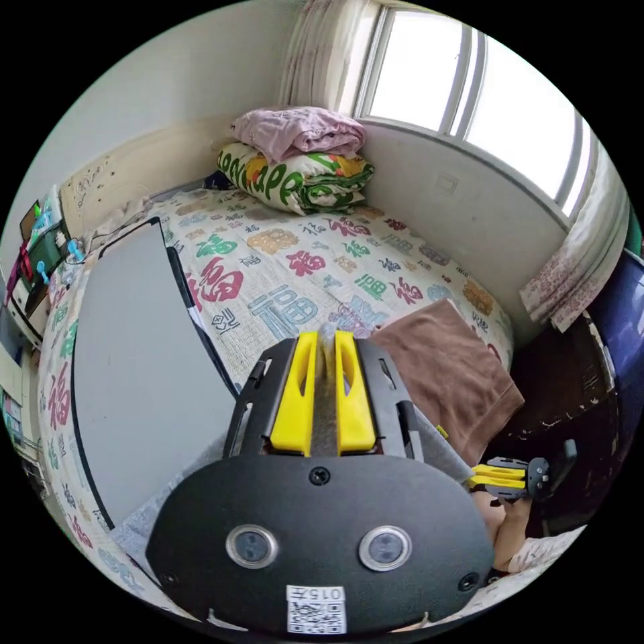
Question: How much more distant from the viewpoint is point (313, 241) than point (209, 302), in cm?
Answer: 32.5 cm.

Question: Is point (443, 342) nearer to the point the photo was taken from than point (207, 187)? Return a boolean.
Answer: true

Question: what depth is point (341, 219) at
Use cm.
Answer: The camera is 113.5 cm from point (341, 219).

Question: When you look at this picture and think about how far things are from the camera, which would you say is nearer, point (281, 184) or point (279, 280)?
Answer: point (279, 280)

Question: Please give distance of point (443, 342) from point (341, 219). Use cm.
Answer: My estimate is 101.0 cm.

